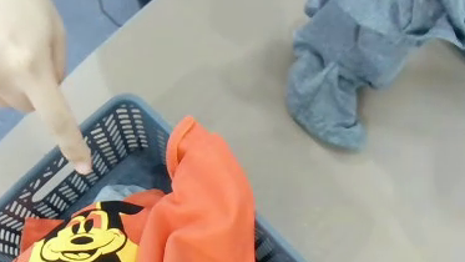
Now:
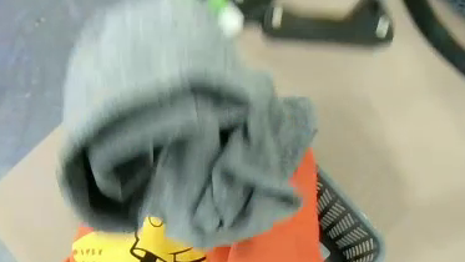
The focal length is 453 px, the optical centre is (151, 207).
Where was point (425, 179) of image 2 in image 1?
[383, 207]
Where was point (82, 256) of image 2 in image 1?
out of view
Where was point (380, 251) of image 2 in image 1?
out of view
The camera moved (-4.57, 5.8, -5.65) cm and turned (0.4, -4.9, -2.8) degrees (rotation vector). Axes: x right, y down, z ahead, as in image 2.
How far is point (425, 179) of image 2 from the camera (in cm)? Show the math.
Same point in image 1: (383, 207)
Lens distortion: too large to triangulate
Estimated depth ~ 55.1 cm
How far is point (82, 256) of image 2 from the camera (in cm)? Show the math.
Same point in image 1: out of view, so can't triangulate
Estimated depth ~ 45.5 cm
